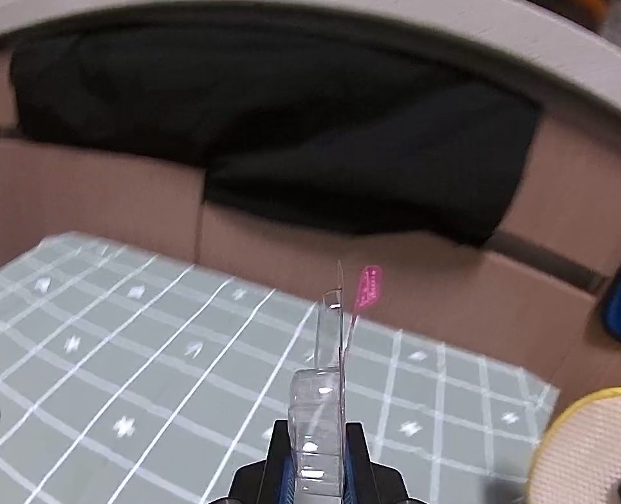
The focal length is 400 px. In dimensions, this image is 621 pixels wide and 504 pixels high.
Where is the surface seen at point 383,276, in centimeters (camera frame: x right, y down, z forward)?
(7.3, 2.3, 39.2)

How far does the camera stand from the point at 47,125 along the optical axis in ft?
1.408

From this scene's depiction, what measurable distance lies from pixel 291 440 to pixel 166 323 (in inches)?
10.17

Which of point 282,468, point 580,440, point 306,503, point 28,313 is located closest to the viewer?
point 282,468

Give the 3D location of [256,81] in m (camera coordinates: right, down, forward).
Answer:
(-0.049, -0.158, 0.339)

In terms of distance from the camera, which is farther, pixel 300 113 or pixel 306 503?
pixel 300 113

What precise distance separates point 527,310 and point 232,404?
29.9cm

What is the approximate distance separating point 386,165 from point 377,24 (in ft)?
0.432

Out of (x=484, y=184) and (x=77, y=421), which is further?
(x=484, y=184)

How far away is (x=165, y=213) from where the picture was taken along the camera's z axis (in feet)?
1.444

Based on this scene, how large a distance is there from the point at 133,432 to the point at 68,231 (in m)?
0.393

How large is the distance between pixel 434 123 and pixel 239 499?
12.52 inches

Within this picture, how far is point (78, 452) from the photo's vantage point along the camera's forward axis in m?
0.190

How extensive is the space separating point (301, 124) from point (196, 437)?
27.3 cm

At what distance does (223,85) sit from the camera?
0.346 meters

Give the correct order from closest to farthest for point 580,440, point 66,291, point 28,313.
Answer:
point 580,440, point 28,313, point 66,291

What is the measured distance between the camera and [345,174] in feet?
1.126

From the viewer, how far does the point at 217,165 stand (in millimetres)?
390

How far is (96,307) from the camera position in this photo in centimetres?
32.6

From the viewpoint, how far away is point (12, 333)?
26.5cm

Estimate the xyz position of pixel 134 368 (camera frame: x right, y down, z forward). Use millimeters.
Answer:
(-134, 83, 269)

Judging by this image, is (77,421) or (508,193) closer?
(77,421)

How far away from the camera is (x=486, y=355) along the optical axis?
0.386 meters
